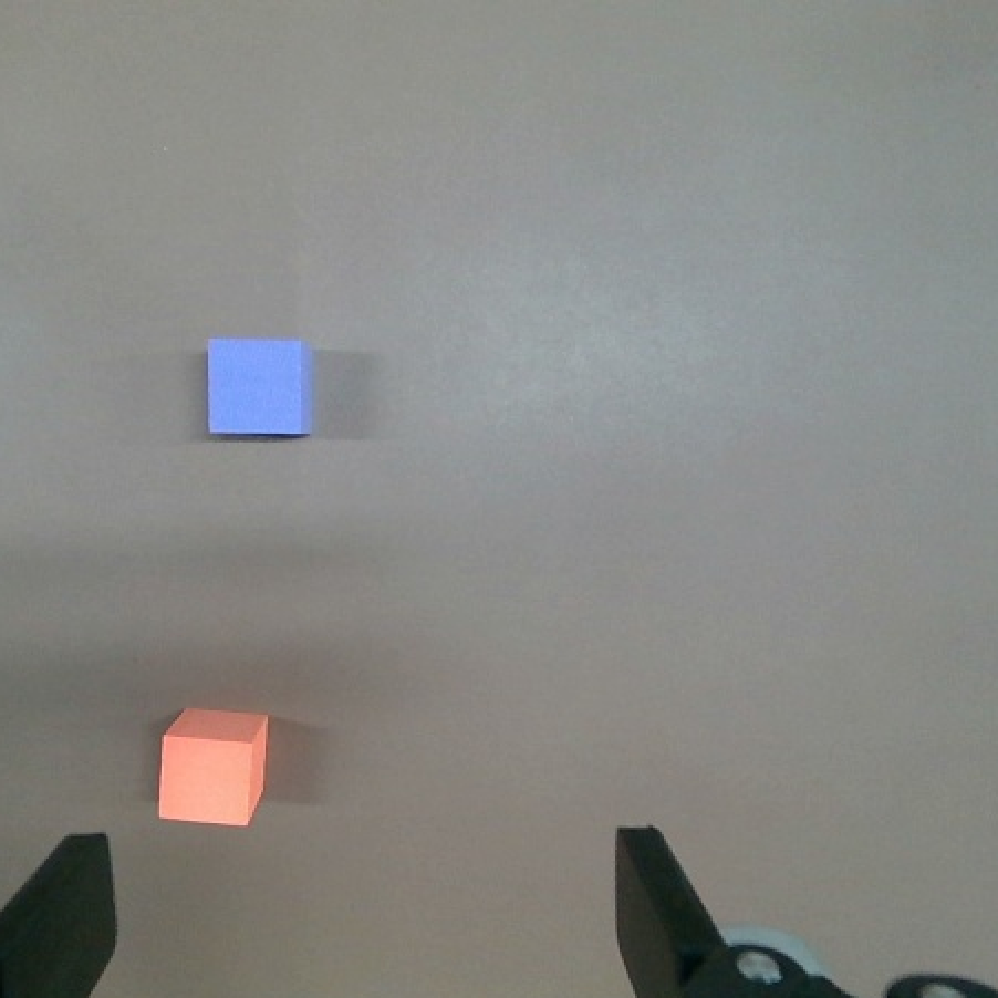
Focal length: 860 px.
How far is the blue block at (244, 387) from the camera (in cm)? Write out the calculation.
Real size ≈ 6.4 cm
Edges: (209, 387), (310, 387)
Size in the image = 310 - 209 = 101 px
Depth = focal length * real size / size in the image = 860 * 6.4 / 101 = 54.5 cm
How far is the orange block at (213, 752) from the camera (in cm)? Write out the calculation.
Real size ≈ 7.7 cm
Edges: (207, 823), (217, 710)
Size in the image = sqrt((217 - 207)^2 + (823 - 710)^2) = 113 px
Depth = focal length * real size / size in the image = 860 * 7.7 / 113 = 58.6 cm
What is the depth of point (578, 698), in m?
0.63
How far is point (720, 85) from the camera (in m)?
0.57
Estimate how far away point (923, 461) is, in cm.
60.5
